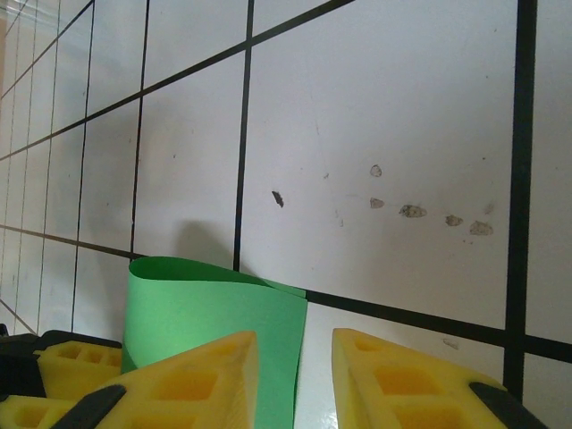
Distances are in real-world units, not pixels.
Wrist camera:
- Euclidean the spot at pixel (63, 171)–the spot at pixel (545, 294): 360 millimetres
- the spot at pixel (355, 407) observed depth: 64 millimetres
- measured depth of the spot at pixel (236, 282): 135 millimetres
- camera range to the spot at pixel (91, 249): 261 millimetres
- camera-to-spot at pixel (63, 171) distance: 319 millimetres
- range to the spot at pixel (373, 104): 108 millimetres
